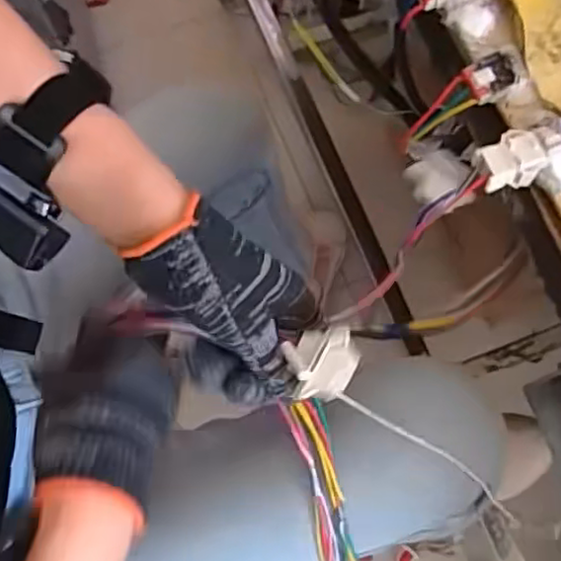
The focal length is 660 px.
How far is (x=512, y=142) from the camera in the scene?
0.323 meters

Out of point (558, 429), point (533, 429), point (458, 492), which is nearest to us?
point (458, 492)

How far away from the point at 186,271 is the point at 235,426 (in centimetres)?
17.2

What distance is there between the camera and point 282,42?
1.021 metres

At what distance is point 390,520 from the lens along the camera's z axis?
1.316 feet

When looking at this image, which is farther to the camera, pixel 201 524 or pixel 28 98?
pixel 201 524

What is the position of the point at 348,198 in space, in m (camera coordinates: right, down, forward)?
(0.104, -0.126, 1.013)

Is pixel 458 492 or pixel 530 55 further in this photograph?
pixel 458 492

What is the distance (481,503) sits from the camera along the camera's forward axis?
42.2 cm

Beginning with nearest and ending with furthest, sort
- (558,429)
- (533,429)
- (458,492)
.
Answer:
(458,492), (558,429), (533,429)

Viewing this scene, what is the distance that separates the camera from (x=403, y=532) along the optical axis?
0.411 meters

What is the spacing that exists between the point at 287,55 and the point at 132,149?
0.743 meters

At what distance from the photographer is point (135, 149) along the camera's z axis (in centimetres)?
33.9

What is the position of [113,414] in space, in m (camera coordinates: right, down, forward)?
(-0.084, 0.068, 0.340)

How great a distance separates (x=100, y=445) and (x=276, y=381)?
0.325 feet

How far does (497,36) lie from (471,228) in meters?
0.581

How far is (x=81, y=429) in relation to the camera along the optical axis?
33.2 centimetres

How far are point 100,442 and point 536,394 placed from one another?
1.056 feet

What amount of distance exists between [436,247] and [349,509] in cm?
85.0

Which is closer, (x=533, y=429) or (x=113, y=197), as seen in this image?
(x=113, y=197)

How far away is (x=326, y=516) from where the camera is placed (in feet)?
1.285

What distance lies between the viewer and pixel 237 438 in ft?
1.528

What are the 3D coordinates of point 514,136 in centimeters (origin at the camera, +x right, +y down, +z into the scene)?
(11.7, -7.2, 32.4)
